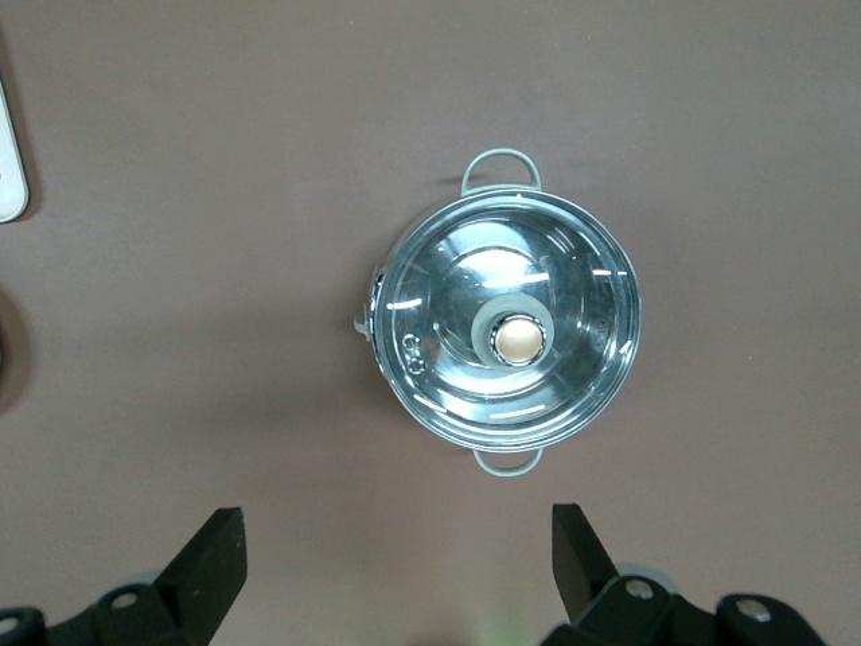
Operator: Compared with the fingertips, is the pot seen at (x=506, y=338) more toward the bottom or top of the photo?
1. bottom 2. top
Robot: 2
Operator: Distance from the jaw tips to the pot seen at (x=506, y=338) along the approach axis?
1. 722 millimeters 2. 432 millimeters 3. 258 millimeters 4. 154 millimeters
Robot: 3
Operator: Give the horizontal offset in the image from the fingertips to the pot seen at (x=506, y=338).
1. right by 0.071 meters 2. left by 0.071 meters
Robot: 1
